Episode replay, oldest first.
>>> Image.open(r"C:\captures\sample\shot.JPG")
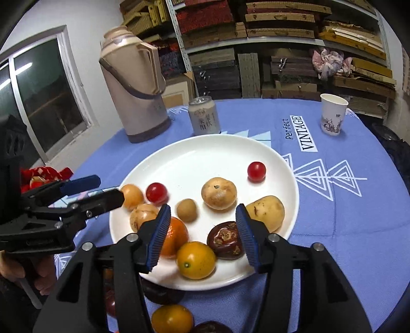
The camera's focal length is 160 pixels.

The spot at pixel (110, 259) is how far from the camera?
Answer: ~6.2 cm
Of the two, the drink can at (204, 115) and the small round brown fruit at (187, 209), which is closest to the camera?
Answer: The small round brown fruit
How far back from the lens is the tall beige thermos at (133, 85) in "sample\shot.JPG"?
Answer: ~34.9 cm
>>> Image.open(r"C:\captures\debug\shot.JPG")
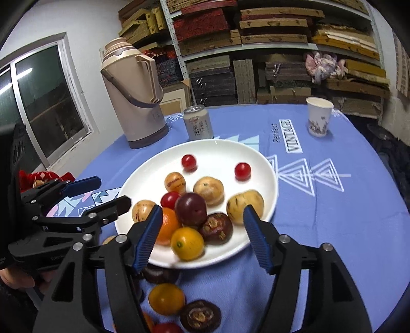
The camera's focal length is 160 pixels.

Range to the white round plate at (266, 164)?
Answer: ~22.9 cm
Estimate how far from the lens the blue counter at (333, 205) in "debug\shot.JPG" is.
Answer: ~16.7 cm
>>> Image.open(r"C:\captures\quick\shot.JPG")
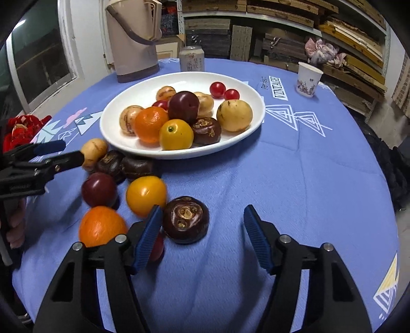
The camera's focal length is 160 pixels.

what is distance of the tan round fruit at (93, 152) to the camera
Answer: ~15.3 cm
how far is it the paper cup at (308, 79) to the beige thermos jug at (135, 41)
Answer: ~47.8 cm
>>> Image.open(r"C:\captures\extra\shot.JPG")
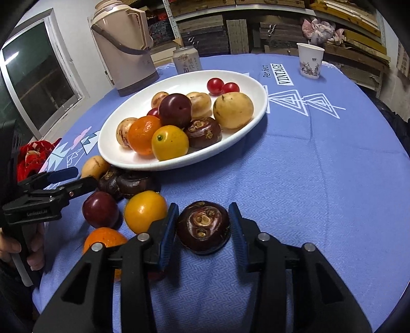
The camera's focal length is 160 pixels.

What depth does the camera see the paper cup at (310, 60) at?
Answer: ~23.1 cm
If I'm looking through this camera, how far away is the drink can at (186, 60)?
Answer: ~30.6 cm
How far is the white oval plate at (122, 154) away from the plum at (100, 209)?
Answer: ~9.2 cm
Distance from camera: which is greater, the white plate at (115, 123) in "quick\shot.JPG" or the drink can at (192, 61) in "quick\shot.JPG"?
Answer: The drink can
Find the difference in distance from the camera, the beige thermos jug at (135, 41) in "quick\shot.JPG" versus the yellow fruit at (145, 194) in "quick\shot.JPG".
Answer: ~18.9 cm
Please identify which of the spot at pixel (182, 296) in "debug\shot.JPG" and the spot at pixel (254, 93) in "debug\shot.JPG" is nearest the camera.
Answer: The spot at pixel (182, 296) in "debug\shot.JPG"
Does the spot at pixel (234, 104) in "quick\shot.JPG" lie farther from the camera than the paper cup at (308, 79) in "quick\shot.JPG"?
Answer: No
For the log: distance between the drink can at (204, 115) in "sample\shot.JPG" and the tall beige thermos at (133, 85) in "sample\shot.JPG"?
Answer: ~21.9 cm
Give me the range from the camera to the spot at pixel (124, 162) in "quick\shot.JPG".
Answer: ~14.4 cm
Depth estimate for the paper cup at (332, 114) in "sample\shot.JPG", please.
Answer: ~23.6 cm
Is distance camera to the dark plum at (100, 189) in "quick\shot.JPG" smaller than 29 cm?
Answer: Yes
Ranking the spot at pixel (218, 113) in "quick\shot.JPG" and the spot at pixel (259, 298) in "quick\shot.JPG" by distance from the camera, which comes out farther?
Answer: The spot at pixel (218, 113) in "quick\shot.JPG"
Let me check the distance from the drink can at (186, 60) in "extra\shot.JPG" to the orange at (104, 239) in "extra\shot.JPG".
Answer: ~37.6 cm
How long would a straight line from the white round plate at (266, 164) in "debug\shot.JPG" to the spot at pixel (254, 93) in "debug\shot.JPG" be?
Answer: ~117.8 cm
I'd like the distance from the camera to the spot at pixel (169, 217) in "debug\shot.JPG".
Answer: ~17.6 cm
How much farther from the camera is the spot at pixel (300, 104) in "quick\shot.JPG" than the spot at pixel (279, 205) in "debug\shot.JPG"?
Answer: 8.0 cm
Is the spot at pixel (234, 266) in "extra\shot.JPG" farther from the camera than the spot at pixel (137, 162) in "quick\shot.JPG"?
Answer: No
